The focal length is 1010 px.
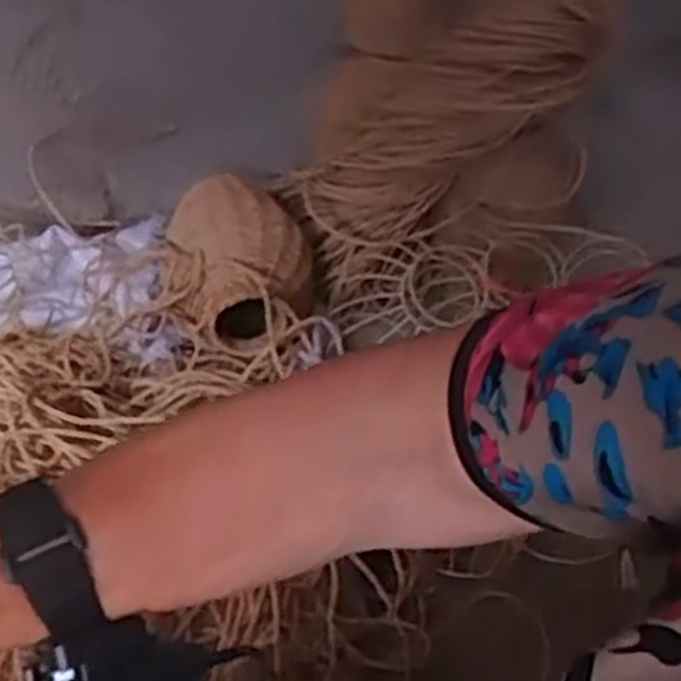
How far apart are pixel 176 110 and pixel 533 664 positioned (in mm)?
917

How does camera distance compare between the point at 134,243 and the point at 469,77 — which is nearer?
the point at 469,77

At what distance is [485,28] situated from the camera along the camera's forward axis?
1.126 meters

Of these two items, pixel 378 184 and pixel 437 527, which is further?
pixel 378 184

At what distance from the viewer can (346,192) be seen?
1260mm

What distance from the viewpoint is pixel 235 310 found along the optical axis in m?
1.112

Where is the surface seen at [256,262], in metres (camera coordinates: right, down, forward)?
(-0.098, -0.090, 1.163)

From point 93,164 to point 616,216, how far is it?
86.5 cm

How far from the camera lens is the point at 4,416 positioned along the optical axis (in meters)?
1.044

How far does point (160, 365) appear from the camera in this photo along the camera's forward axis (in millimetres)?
1244

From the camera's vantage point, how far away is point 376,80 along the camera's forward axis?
1223 millimetres

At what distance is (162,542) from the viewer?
0.352 metres

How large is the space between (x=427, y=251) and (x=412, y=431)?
0.753 meters

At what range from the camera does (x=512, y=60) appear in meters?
1.112

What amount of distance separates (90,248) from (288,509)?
3.325 feet

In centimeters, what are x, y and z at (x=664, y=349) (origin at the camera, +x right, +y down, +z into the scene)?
(9.1, 0.3, 29.0)

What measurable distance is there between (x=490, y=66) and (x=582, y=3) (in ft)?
0.378

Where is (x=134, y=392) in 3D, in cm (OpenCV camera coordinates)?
(-24.4, 6.2, 118.0)

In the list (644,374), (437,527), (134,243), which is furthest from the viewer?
(134,243)

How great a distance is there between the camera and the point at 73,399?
1088mm

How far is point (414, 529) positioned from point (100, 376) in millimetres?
868

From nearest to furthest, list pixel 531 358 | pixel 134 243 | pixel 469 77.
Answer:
1. pixel 531 358
2. pixel 469 77
3. pixel 134 243

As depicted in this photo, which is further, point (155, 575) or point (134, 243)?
point (134, 243)
